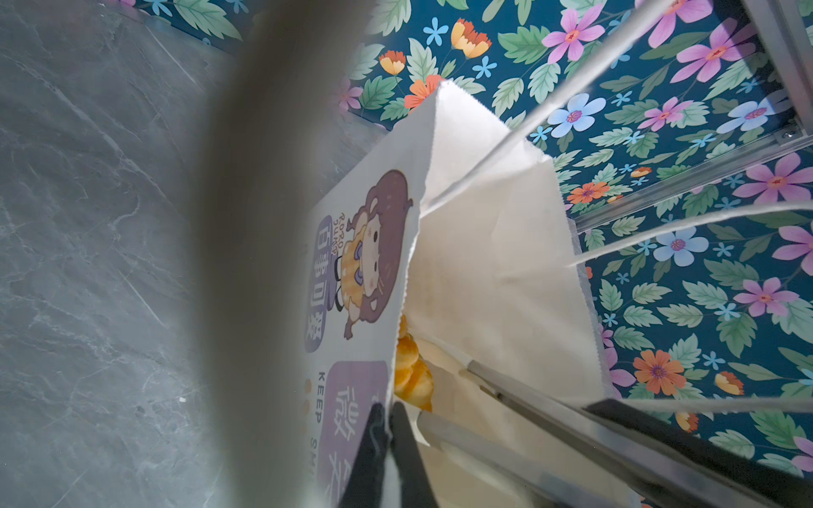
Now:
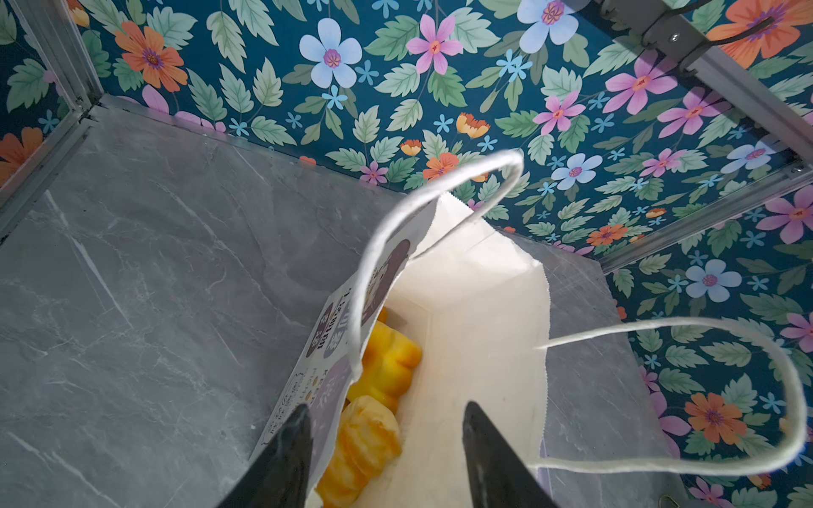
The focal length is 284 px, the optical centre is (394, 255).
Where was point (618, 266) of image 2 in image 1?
[591, 227]
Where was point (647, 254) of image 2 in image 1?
[622, 216]
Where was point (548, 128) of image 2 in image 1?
[557, 54]
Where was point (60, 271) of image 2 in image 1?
out of view
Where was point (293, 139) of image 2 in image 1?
[237, 30]
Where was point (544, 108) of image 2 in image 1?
[558, 25]
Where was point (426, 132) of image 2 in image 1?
[413, 42]
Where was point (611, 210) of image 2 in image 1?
[599, 166]
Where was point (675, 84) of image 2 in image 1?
[709, 11]
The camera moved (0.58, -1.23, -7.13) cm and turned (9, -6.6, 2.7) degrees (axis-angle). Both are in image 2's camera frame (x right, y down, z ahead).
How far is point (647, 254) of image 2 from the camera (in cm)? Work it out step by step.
In image 1: (622, 216)
Lens distortion: small
With the camera's turn undone = (622, 216) rotated by (-9, 6.6, -2.7) degrees = (677, 247)
Disparity in x = 677 − 647 = 30 px
Pixels from centre = 677 − 394 = 283 px
Depth = (focal length × move right − pixels from centre × move ahead) / disparity = (284 × 0.58 − 283 × (-7.13)) / 30 = (164.72 − (-2017.79)) / 30 = 2182.51 / 30 = 72.8 cm
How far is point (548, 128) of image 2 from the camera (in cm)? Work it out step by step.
In image 1: (557, 54)
Lens distortion: small, but non-square pixels can throw off triangulation
Depth by eye ≈ 48.9 cm
